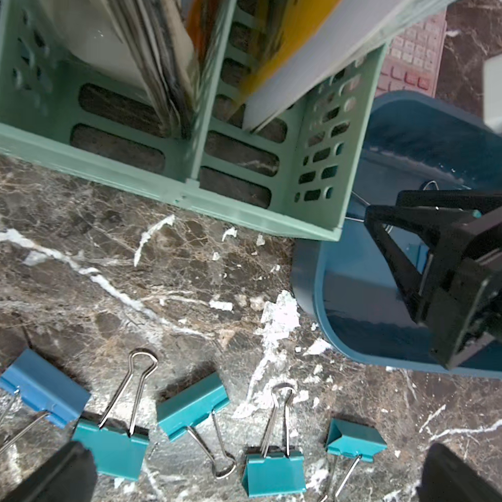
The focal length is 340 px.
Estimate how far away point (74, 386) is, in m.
0.227
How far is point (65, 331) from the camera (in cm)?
22.9
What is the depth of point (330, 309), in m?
0.286
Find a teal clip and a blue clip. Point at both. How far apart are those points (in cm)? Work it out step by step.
Teal clip: at (117, 448), depth ≈ 23.7 cm
Blue clip: at (49, 391), depth ≈ 21.2 cm
Difference across the image ≈ 5.6 cm
Depth difference = 23.7 - 21.2 = 2.5 cm
Total distance = √(difference across the image² + depth difference²) = √(5.6² + 2.5²) = 6.1 cm
